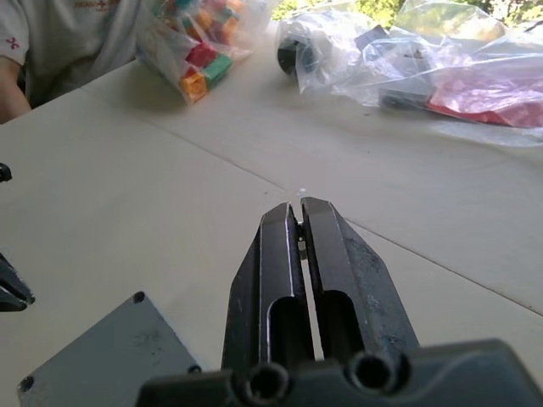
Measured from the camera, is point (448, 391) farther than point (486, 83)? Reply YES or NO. NO
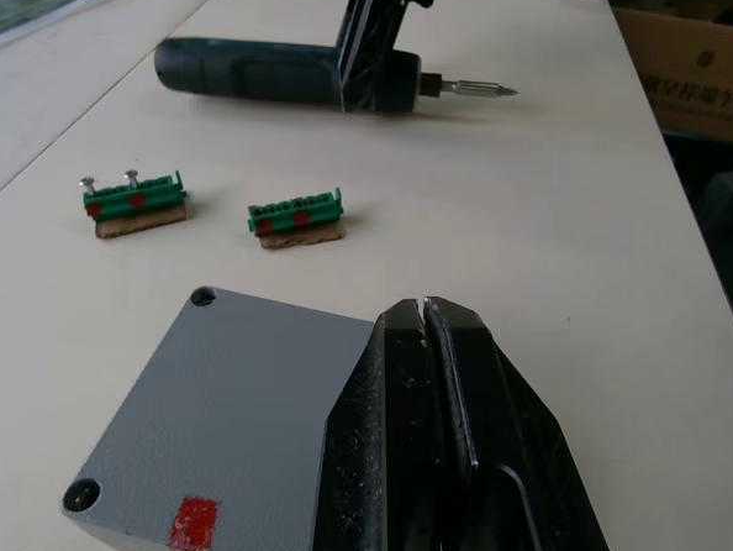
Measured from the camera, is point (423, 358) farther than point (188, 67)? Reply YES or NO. NO
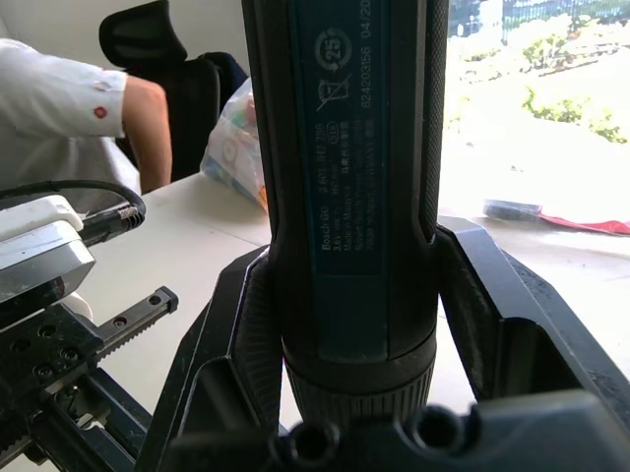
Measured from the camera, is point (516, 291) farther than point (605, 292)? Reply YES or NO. NO
